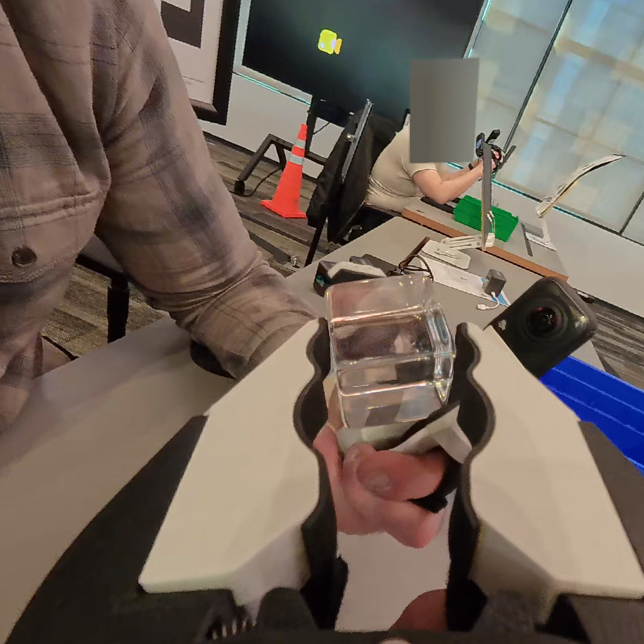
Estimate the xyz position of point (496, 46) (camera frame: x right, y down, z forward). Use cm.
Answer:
(177.3, -268.3, 438.3)

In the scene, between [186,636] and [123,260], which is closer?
[186,636]

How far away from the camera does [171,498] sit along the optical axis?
7.7cm

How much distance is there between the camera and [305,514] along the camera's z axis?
2.75 inches

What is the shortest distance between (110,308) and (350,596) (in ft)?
2.39

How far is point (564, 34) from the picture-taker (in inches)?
162.91

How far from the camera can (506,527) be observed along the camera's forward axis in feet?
0.20

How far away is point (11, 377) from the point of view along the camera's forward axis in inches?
14.18

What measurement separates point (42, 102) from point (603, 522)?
32.9 cm

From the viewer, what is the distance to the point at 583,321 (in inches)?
8.65

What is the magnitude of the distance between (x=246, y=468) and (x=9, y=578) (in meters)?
0.27

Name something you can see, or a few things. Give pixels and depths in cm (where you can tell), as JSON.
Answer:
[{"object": "dark monitor", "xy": [357, 36], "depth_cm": 350.4}, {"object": "green bin", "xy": [504, 225]}, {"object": "orange cone", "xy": [290, 177], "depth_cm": 374.3}, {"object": "seated person", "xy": [402, 177]}]

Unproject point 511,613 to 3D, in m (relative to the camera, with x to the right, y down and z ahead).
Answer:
(0.025, 0.039, 0.051)

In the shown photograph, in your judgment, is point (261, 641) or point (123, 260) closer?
point (261, 641)

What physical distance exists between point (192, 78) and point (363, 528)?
72.3cm

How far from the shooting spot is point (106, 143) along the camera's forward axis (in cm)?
34.1

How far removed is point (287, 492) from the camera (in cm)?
7.5
